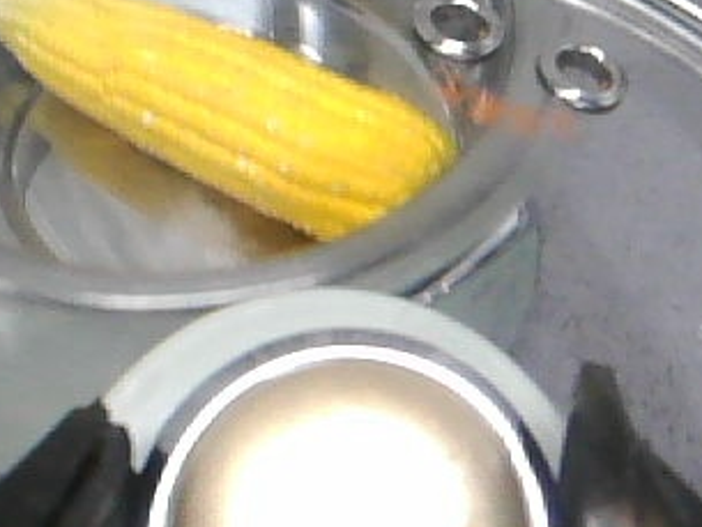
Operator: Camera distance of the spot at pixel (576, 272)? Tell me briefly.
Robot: Approximately 17.2 inches.
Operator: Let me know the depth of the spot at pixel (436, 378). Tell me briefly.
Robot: The spot at pixel (436, 378) sits about 4.6 inches away.
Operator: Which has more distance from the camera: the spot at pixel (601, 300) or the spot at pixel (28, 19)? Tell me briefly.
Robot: The spot at pixel (601, 300) is the more distant one.
